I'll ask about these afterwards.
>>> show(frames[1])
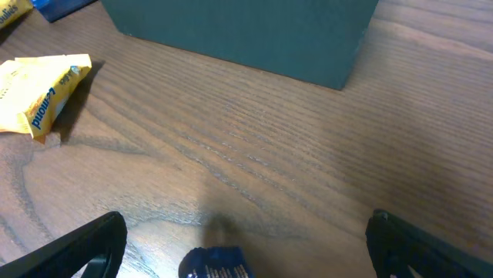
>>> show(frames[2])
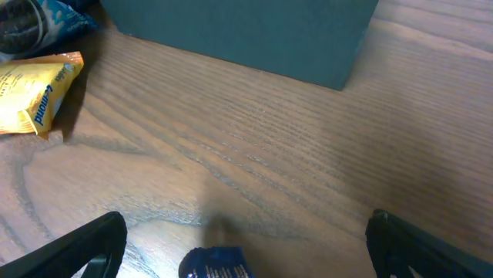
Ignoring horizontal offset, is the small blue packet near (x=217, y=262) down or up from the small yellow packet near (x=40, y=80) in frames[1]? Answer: down
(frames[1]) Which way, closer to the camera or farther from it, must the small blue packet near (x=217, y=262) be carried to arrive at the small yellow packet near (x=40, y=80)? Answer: farther
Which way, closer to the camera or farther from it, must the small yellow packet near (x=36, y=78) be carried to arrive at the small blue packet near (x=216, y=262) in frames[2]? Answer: closer
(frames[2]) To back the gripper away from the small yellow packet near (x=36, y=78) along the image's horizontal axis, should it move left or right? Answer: right
